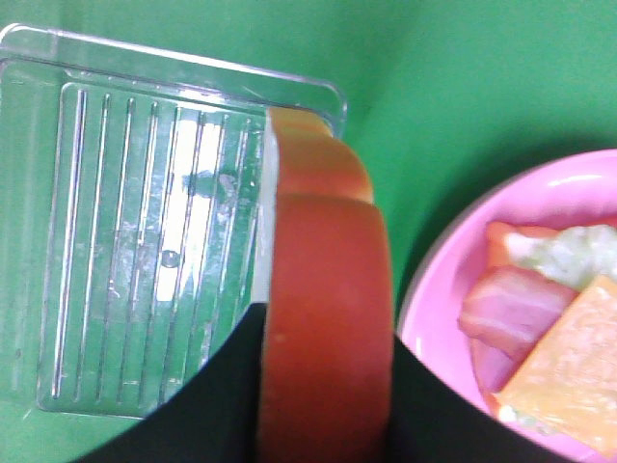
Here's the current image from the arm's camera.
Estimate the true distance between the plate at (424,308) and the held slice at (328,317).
~19 cm
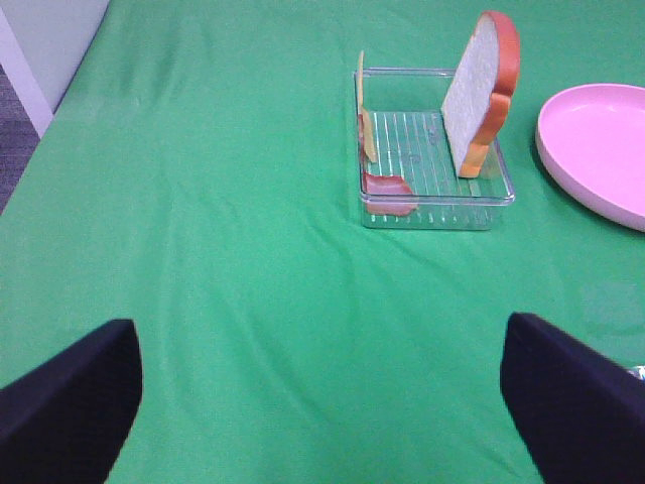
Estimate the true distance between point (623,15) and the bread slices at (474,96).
~43 cm
